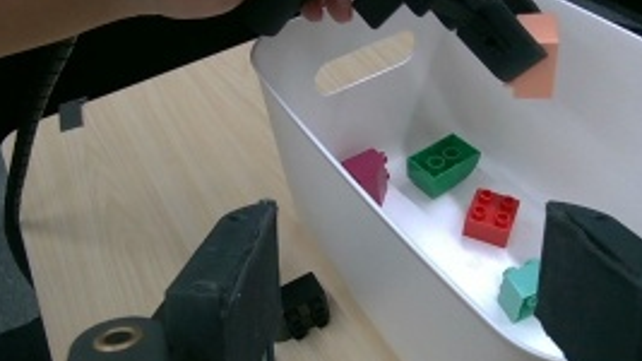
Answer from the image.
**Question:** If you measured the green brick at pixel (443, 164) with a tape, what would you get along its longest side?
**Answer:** 0.054 metres

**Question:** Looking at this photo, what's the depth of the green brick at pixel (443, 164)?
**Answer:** 0.397 metres

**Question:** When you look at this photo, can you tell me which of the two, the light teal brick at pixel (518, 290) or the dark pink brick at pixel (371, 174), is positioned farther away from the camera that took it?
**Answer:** the dark pink brick

